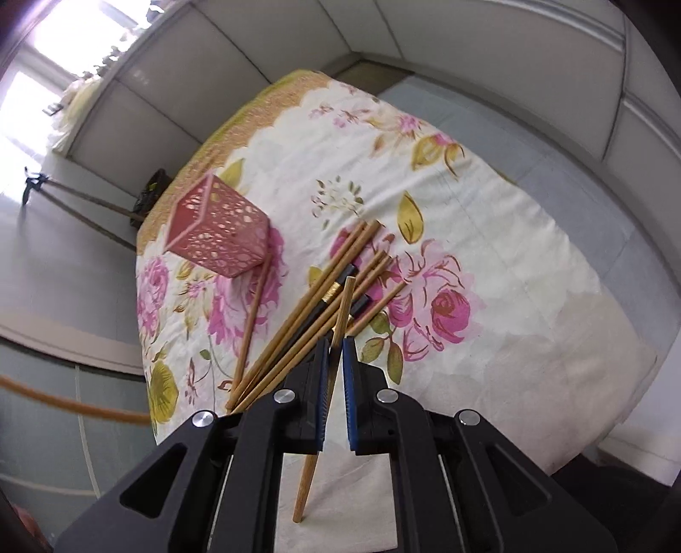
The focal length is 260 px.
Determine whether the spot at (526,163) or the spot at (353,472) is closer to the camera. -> The spot at (353,472).
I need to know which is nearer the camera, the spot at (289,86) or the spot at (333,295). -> The spot at (333,295).
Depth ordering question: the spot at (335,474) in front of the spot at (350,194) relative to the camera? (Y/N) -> Y.
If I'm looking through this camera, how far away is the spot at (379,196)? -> About 244 millimeters.
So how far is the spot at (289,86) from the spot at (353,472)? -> About 631 millimeters.
